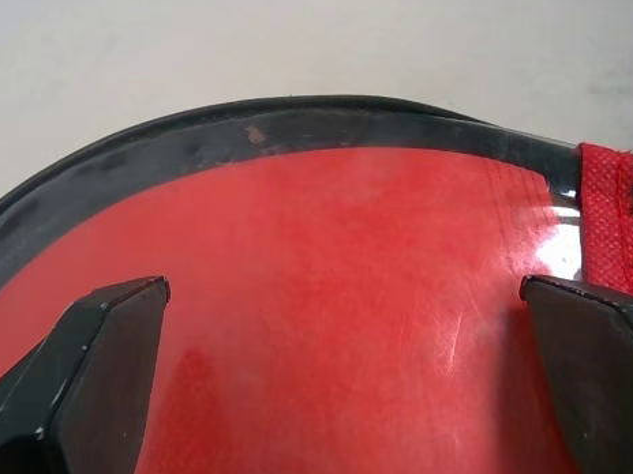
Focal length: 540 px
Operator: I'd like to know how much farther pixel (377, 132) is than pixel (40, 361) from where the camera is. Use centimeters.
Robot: 7.6 centimetres
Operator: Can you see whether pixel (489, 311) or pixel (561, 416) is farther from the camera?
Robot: Pixel (489, 311)
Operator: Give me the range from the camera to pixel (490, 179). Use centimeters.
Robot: 12.9 centimetres
